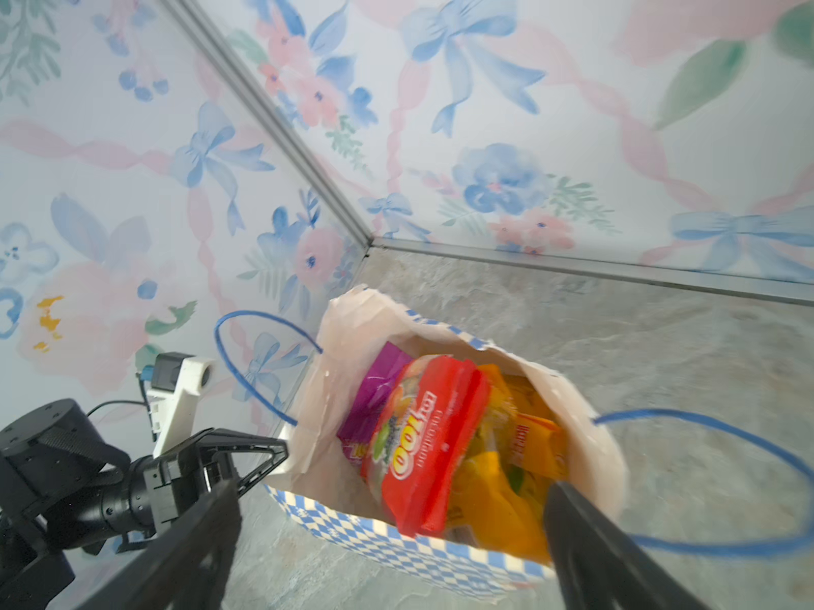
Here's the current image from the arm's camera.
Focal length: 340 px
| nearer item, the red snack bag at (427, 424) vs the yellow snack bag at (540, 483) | the red snack bag |
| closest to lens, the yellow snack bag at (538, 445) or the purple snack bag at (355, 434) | the yellow snack bag |
